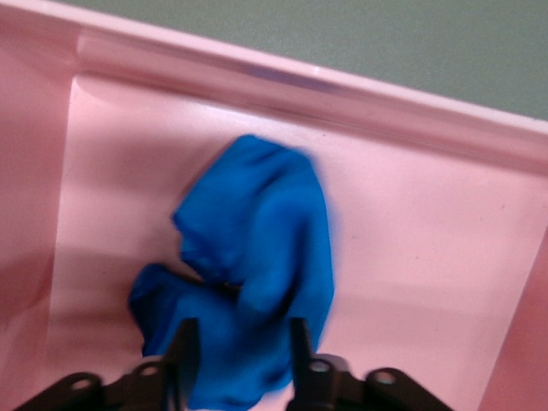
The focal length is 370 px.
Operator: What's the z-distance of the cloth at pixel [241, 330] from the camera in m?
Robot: 0.163
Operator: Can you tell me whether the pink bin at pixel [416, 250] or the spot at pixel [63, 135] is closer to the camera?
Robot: spot at pixel [63, 135]
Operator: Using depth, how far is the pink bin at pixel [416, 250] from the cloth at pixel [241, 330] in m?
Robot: 0.120
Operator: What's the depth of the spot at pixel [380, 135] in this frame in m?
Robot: 0.203
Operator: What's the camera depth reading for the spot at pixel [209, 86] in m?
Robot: 0.171
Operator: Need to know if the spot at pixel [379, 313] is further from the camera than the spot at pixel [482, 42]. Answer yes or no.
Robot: yes
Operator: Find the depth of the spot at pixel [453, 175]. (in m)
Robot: 0.213
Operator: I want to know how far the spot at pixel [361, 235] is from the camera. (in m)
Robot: 0.217
